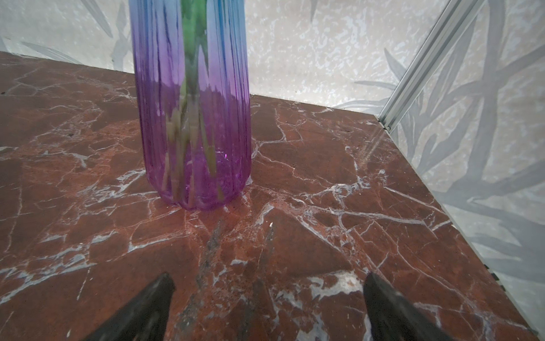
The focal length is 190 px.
Q: If I'm looking through this camera, how far away is the point at column 287, row 276? No need to be exact.
A: 0.17 m
Q: Estimate the distance that separates the point at column 440, row 67 and the point at column 115, row 301. No need to be exact.
A: 0.57 m
Q: How much is the distance from the point at column 287, row 276 to the point at column 263, row 213? No need to be exact.
A: 0.06 m
Q: For this image, determine the depth of the point at column 299, row 105. No need to be exact.
A: 0.39 m
Q: Does the point at column 440, row 67 appear deeper in the image than the point at column 115, row 301? (Y/N)
A: Y
Q: How far back is the point at column 455, row 161 relative to the point at column 263, row 213, as seen by the camera? No need to be exact.
A: 0.12 m
Q: How far away from the viewer does the point at column 421, row 157 sit? No need to be exact.
A: 0.39 m
